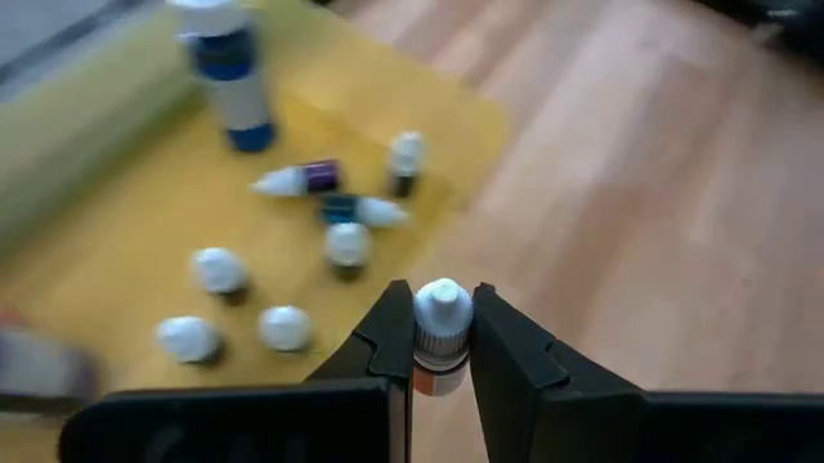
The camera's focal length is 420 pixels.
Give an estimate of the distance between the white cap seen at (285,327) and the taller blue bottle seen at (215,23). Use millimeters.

138 millimeters

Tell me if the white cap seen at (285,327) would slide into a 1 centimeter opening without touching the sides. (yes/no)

No

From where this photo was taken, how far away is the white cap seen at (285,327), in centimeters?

18.2 centimeters

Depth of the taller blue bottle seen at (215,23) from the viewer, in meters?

0.183 meters

